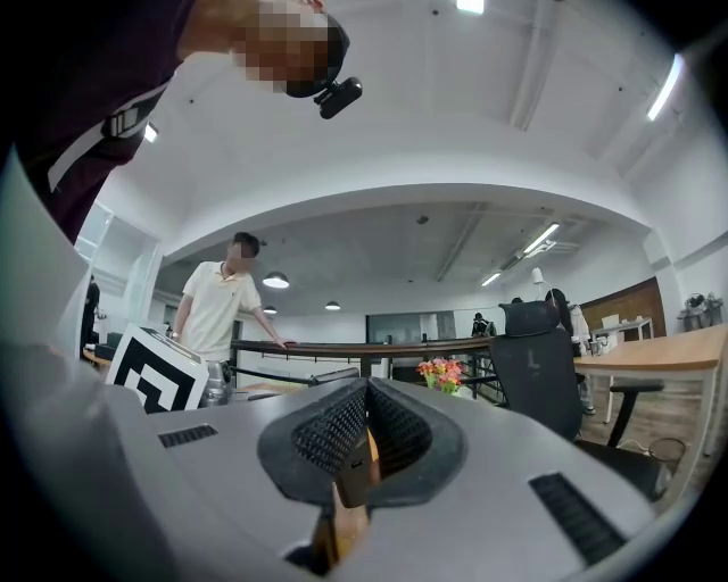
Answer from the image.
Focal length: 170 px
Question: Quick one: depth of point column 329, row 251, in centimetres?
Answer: That's 458.8 cm.

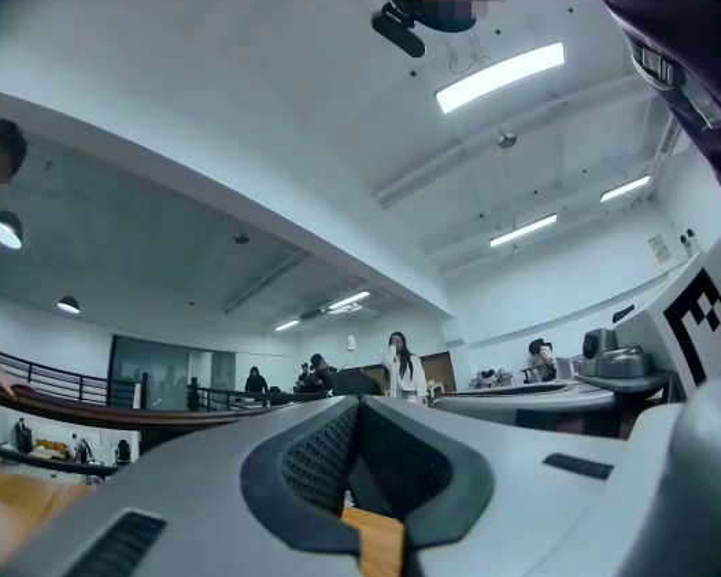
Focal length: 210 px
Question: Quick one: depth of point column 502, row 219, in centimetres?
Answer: That's 357.3 cm.

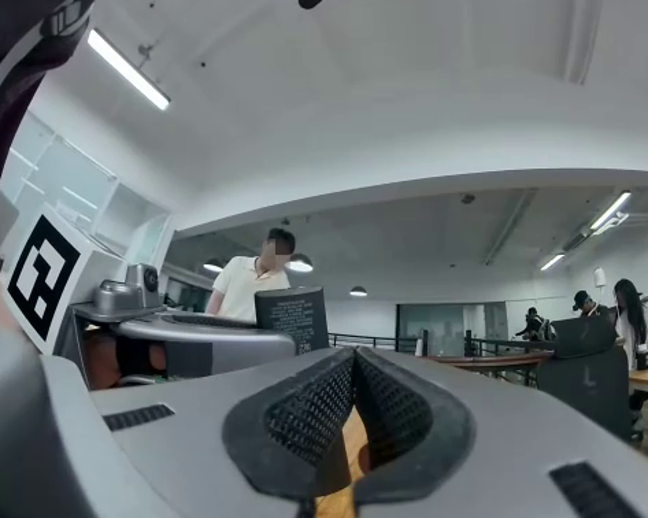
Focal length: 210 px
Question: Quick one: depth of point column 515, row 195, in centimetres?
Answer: That's 269.1 cm.

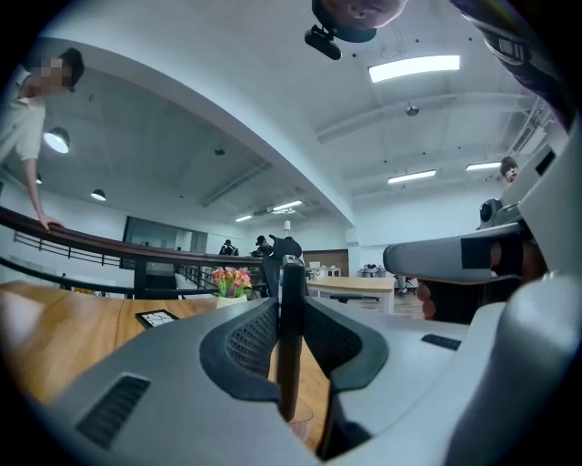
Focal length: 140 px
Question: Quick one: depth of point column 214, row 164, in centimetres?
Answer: That's 339.3 cm.

